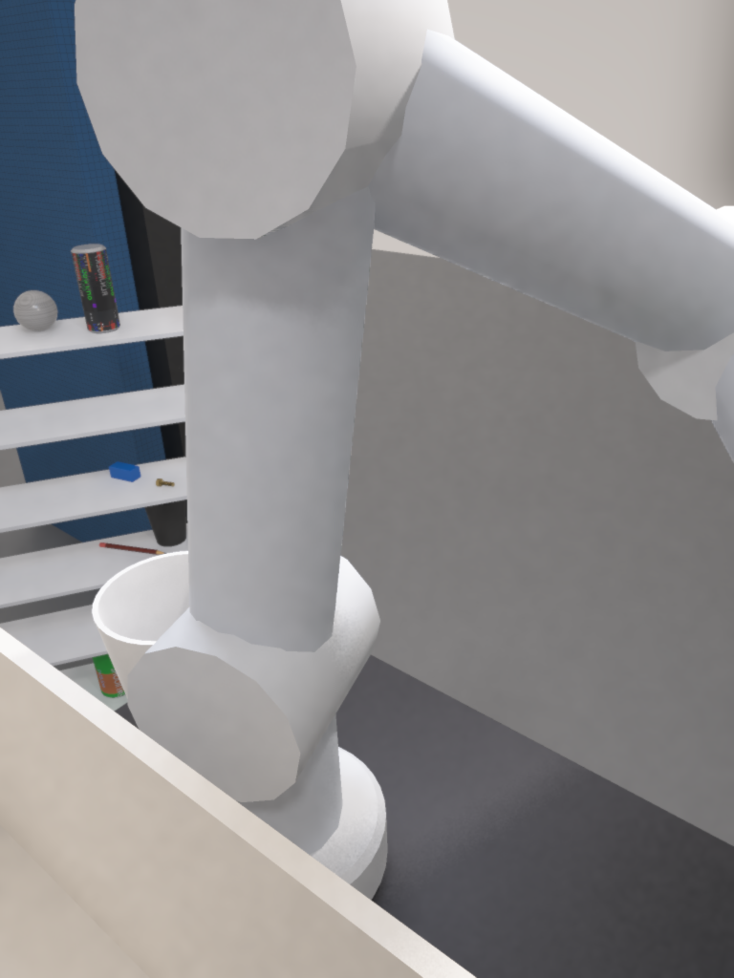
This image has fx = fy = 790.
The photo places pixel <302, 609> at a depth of 31.0 cm.
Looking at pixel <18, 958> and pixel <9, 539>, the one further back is pixel <9, 539>.
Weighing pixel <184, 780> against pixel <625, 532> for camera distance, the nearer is pixel <184, 780>.
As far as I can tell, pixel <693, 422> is 270.1 cm from the camera.
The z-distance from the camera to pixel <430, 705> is 51.7 cm.
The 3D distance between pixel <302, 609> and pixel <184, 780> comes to 8.1 cm.
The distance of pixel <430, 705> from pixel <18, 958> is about 26.5 cm.
